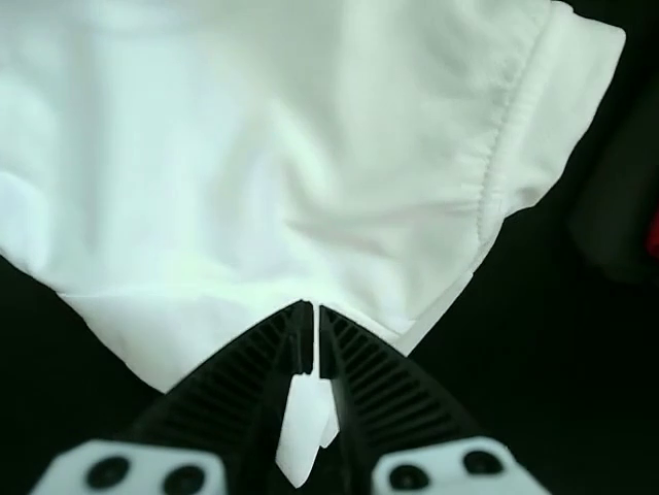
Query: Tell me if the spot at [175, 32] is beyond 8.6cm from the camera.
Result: yep
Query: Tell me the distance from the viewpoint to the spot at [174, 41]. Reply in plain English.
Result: The depth at the spot at [174, 41] is 17cm.
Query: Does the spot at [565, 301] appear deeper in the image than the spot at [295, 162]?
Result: yep
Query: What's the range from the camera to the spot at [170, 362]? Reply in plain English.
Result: The spot at [170, 362] has a depth from the camera of 19cm.
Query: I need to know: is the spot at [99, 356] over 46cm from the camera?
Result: nope
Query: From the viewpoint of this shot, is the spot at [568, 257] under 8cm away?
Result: nope
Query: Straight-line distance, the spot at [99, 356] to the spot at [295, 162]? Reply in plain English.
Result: distance from the spot at [99, 356] to the spot at [295, 162] is roughly 12cm
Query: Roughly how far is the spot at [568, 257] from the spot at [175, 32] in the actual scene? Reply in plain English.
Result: Straight-line distance, the spot at [568, 257] to the spot at [175, 32]: 18cm.
